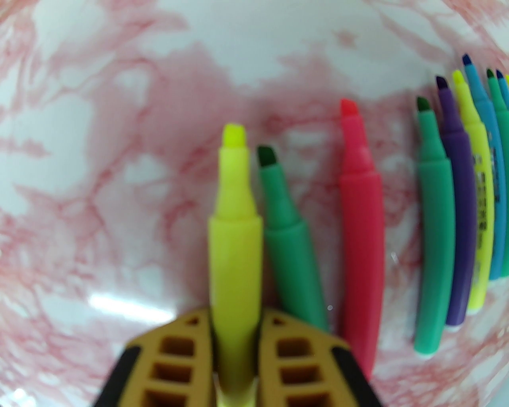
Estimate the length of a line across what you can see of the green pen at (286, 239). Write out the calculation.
Actual size ≈ 1.4 cm
Edges: (266, 245), (309, 234)
Size in pixels = √((309 - 266)² + (245 - 234)²) = 44 px
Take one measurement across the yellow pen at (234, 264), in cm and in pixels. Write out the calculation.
Actual size ≈ 1.5 cm
Edges: (208, 264), (262, 264)
Size in pixels = 262 - 208 = 54 px
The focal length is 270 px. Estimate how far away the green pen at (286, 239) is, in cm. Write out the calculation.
Distance from the camera = focal length · actual size / size in pixels = 270 · 1.4 / 44 = 8.6 cm
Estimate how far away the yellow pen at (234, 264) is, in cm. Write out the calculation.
Distance from the camera = focal length · actual size / size in pixels = 270 · 1.5 / 54 = 7.5 cm
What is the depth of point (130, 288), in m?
0.095
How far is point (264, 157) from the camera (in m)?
0.084
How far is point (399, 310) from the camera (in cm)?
9.3
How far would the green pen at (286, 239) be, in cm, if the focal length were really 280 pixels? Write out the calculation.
Distance from the camera = focal length · actual size / size in pixels = 280 · 1.4 / 44 = 8.9 cm
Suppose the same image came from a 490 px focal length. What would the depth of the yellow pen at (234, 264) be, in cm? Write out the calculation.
Distance from the camera = focal length · actual size / size in pixels = 490 · 1.5 / 54 = 13.6 cm
